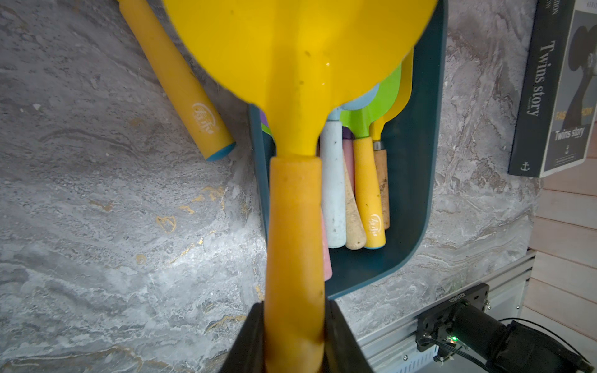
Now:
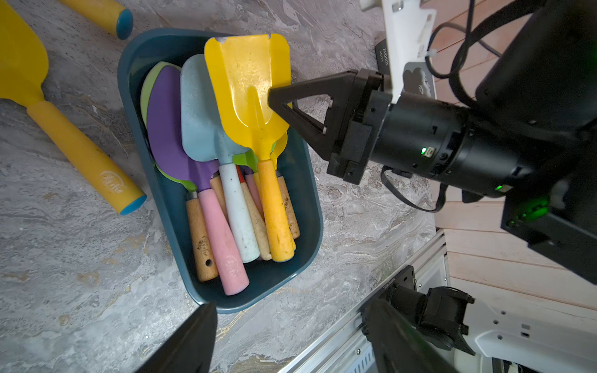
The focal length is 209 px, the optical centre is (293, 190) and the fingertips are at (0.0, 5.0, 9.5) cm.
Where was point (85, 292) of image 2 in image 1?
[161, 236]
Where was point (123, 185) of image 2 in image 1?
[215, 125]
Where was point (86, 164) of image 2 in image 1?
[178, 90]
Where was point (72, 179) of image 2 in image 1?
[159, 106]
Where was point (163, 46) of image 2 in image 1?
out of view
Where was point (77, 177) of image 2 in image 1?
[164, 105]
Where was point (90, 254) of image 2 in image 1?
[170, 197]
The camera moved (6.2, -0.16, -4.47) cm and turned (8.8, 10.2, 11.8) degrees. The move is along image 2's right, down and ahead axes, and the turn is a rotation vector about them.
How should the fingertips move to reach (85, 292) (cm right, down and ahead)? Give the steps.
Match in image 1: (161, 236)
Lens distortion: small
With the camera's turn undone = (161, 236) rotated by (-8.8, -10.2, -11.8) degrees = (110, 317)
Disparity in x = 110 - 85 = 25 px
Pixels from centre = 110 - 293 = -183 px
Depth = (focal length × move right - pixels from centre × move ahead) / disparity = (209 × 6.2 - (-183) × (-4.47)) / 25 = (1295.8 - 818.01) / 25 = 477.79 / 25 = 19.1 cm
Right of the camera ≈ -19.1 cm
Down from the camera ≈ 8.7 cm
From the fingertips = (right, down, depth) - fingertips = (-19.1, 8.7, 19.1) - (0.0, 5.0, 9.5) = (-19.1, 3.7, 9.6) cm
Between the fingers? no
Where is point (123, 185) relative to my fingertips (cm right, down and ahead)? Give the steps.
Match in image 1: (215, 125)
Lens distortion: small
With the camera's turn undone = (215, 125) rotated by (-8.8, -10.2, -11.8) degrees = (163, 176)
Disparity in x = 163 - 123 = 40 px
Pixels from centre = 163 - 293 = -130 px
Depth = (focal length × move right - pixels from centre × move ahead) / disparity = (209 × 6.2 - (-130) × (-4.47)) / 40 = (1295.8 - 581.1) / 40 = 714.7 / 40 = 17.9 cm
Right of the camera = (x - centre x) × depth / focal length = (123 - 293) × 17.9 / 209 = -14.6 cm
Down from the camera = (y - centre y) × depth / focal length = (185 - 190) × 17.9 / 209 = -0.4 cm
From the fingertips = (right, down, depth) - fingertips = (-14.6, -0.4, 17.9) - (0.0, 5.0, 9.5) = (-14.6, -5.4, 8.4) cm
Between the fingers? no
